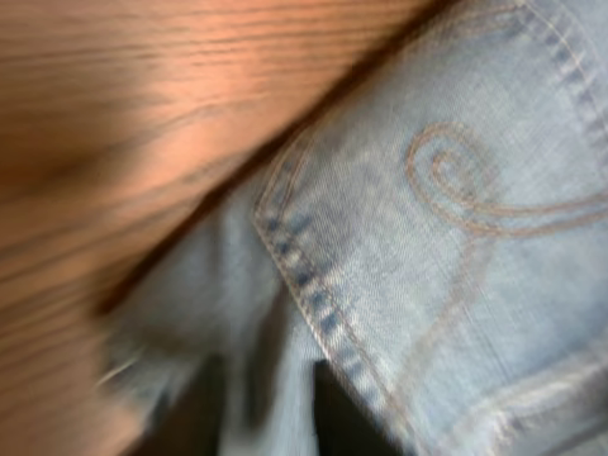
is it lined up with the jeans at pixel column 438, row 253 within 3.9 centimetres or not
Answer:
No.
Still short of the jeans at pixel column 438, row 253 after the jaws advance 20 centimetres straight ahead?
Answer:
No.
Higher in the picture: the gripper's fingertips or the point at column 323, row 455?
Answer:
The gripper's fingertips.
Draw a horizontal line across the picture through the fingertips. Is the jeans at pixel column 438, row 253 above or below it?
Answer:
Above.
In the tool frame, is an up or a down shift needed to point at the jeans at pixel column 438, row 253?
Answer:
Down.
